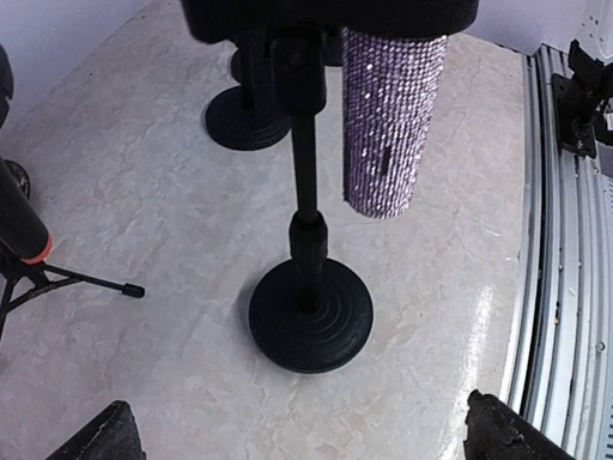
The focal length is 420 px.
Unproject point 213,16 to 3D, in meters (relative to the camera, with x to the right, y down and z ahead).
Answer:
(-0.026, -0.061, 0.109)

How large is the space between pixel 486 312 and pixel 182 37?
23.92 inches

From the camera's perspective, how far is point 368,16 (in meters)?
0.108

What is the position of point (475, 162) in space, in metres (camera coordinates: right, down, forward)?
(0.221, -0.087, 0.517)

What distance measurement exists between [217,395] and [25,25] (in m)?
0.547

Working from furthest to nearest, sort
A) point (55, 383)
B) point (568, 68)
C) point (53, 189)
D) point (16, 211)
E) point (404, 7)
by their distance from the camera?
point (568, 68), point (53, 189), point (55, 383), point (16, 211), point (404, 7)

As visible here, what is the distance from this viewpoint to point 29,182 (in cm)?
44.3

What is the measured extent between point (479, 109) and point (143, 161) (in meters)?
0.474

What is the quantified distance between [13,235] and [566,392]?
0.509 meters

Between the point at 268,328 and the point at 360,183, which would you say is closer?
the point at 360,183

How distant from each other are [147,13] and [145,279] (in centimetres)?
54.3

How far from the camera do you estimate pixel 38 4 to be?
1.512 feet

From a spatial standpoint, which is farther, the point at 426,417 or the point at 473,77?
the point at 473,77

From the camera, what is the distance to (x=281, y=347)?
1.183 ft

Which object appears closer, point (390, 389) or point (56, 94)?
point (390, 389)

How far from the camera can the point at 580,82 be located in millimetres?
519

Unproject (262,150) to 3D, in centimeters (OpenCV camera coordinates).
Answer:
(-5.3, -9.6, 50.6)

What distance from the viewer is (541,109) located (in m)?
0.593

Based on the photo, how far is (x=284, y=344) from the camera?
362 millimetres

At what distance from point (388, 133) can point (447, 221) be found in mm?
329

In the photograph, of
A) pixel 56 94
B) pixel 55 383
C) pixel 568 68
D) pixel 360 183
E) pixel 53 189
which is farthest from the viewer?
pixel 568 68

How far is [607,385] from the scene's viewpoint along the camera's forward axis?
1.177 ft

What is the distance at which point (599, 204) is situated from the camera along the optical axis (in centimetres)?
49.2
